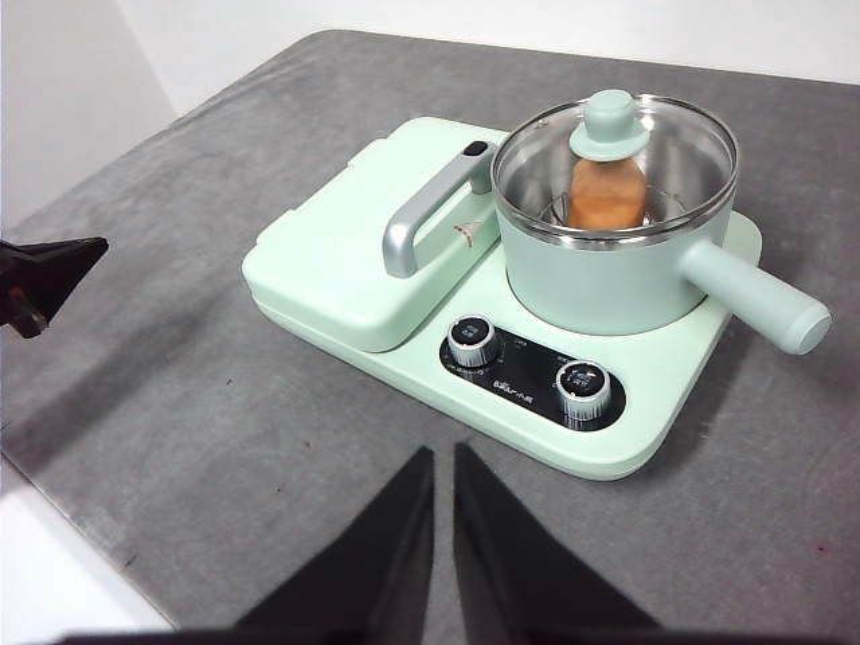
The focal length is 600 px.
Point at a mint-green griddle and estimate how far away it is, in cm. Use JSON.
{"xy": [317, 276], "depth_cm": 46.8}
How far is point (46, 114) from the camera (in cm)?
118.2
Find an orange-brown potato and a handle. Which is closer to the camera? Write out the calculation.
Orange-brown potato: at (608, 188), depth: about 39.3 cm
Handle: at (470, 164), depth: about 46.1 cm
Depths: 39.3 < 46.1
Closer: orange-brown potato
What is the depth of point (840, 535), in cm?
35.4
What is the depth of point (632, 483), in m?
0.400
